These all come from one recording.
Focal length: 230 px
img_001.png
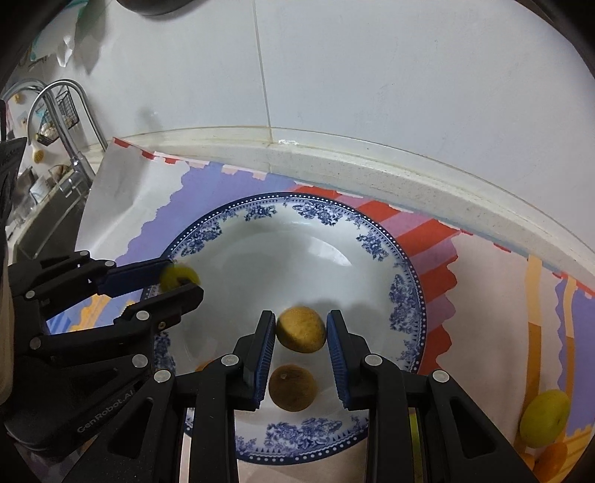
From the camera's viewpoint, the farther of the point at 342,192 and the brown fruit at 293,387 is the point at 342,192.
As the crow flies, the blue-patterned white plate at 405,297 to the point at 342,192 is 12.0 cm.
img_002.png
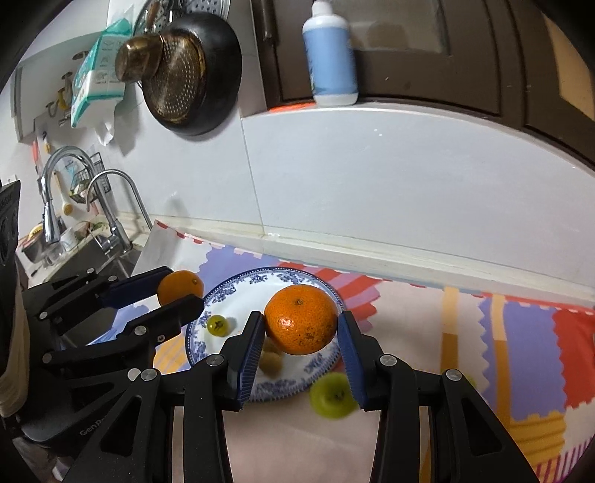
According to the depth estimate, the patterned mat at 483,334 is 22.8 cm from the camera.
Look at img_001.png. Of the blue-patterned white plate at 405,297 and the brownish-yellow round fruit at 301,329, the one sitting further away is the blue-patterned white plate.
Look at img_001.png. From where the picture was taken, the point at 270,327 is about 10.6 cm away.
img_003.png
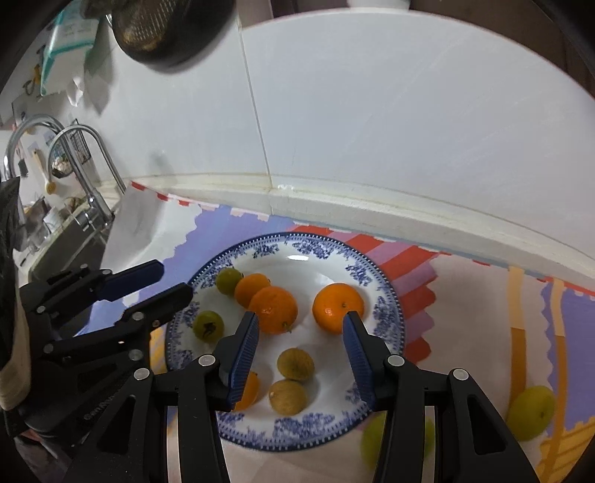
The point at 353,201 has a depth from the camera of 24.3 cm.
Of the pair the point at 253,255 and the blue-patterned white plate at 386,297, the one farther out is the point at 253,255.
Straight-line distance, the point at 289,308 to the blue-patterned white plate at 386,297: 8.7 cm.
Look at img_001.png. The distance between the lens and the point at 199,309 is 16.1 cm.
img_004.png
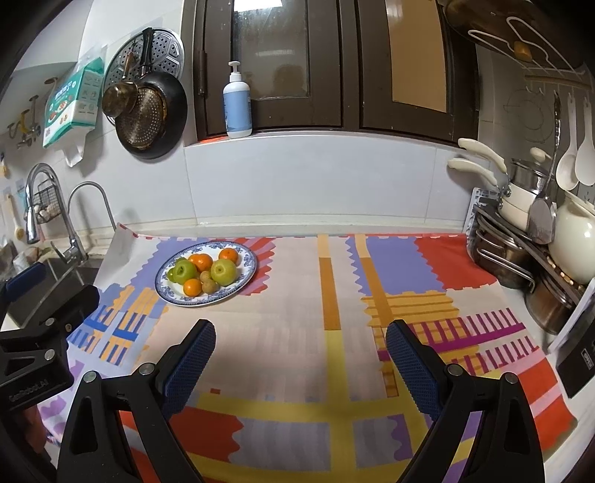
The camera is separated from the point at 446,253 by 47.7 cm.
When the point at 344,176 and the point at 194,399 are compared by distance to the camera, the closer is the point at 194,399.
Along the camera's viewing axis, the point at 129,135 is 37.4 cm out.
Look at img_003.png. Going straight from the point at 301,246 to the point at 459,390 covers 21.1 cm.
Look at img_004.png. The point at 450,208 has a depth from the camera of 49.7 cm.
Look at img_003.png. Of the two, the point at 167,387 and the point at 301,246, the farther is the point at 301,246.
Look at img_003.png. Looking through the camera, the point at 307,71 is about 15.9 cm away.
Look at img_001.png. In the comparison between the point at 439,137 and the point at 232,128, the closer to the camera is the point at 439,137.
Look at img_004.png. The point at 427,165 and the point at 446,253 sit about 21.5 cm from each other.
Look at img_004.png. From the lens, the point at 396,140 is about 42.7 cm away.
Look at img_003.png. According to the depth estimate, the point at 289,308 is 17.8 cm from the camera.
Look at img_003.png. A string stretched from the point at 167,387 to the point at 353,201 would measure 23.5 cm.
